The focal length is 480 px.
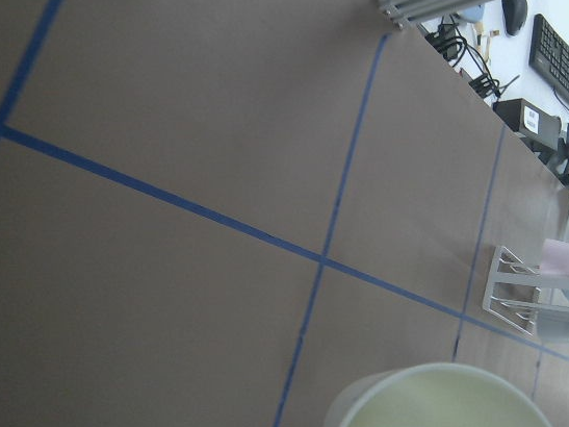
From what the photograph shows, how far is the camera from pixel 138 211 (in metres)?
0.476

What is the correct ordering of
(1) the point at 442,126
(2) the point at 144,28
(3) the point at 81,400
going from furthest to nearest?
(1) the point at 442,126 → (2) the point at 144,28 → (3) the point at 81,400

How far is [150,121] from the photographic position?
0.482m

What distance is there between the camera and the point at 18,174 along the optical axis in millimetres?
407

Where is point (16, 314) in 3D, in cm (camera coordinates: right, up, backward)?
(-22.5, -8.4, -40.8)

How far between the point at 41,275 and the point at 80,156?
110mm

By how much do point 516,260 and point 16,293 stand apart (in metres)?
0.942

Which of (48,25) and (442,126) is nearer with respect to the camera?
(48,25)

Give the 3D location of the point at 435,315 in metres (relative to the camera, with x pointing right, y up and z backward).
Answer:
(0.261, -0.176, -0.829)

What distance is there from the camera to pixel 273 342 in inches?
23.26

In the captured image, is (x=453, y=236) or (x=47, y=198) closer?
(x=47, y=198)

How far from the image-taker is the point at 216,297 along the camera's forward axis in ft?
1.760

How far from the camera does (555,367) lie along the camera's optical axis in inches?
47.60

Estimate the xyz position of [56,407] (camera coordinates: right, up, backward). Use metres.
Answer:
(-0.203, -0.173, -0.429)

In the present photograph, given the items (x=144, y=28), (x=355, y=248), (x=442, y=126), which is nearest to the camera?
(x=144, y=28)

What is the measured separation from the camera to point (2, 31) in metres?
0.398

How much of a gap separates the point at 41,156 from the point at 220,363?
0.284m

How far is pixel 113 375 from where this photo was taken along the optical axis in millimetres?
463

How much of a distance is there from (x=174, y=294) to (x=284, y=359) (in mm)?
182

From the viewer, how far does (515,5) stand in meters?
1.161

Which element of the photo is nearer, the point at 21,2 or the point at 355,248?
the point at 21,2

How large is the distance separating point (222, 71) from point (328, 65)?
0.556 ft

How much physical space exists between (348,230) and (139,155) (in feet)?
1.042
